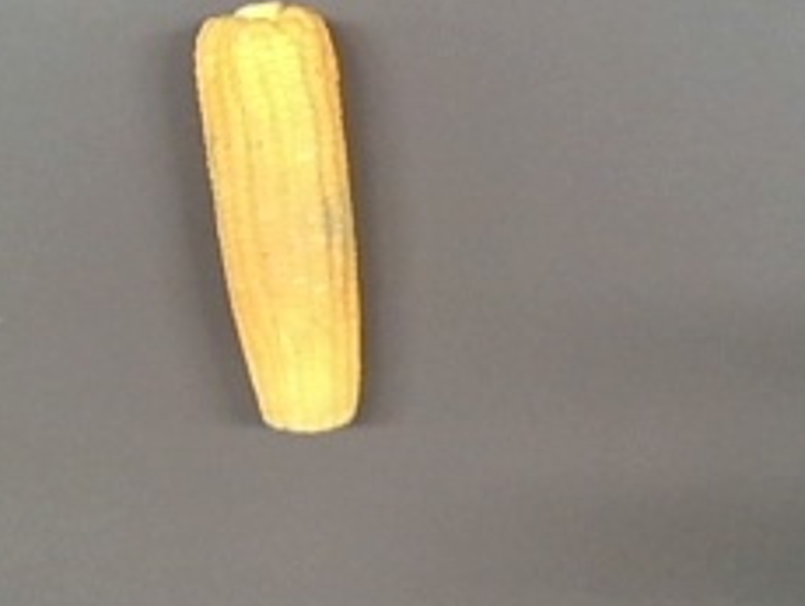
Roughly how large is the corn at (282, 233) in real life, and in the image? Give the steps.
True span ≈ 15.4 cm
Endpoints: (260, 6), (303, 431)
Span in pixels = √((303 - 260)² + (431 - 6)²) = 427 px
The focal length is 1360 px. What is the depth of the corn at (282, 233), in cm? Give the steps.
Distance = focal length · true span / span in pixels = 1360 · 15.4 / 427 = 49.0 cm
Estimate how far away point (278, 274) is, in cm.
47.9
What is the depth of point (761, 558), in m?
0.54
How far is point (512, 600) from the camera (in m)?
0.55
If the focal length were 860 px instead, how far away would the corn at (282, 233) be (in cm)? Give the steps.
Distance = focal length · true span / span in pixels = 860 · 15.4 / 427 = 31.0 cm
